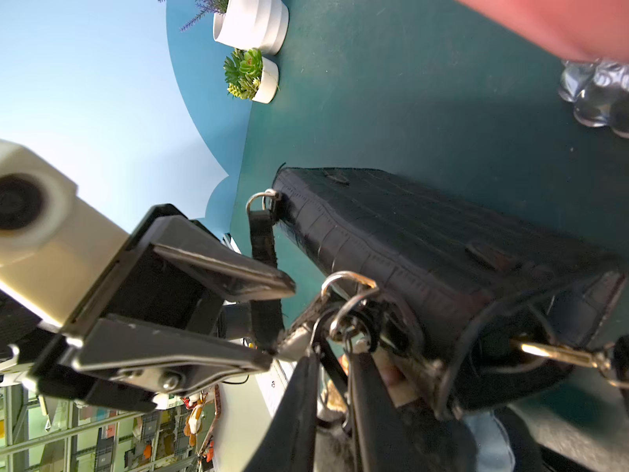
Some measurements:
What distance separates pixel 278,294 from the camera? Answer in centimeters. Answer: About 15.3 centimeters.
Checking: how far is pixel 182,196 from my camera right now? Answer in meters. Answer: I'd estimate 0.732 meters.
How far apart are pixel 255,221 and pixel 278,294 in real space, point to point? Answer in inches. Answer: I get 2.1 inches.
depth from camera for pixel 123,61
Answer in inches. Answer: Maybe 22.4 inches.
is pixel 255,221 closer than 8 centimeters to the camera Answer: nope
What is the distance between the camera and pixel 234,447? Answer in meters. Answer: Pixel 234,447 sits about 0.602 meters away.
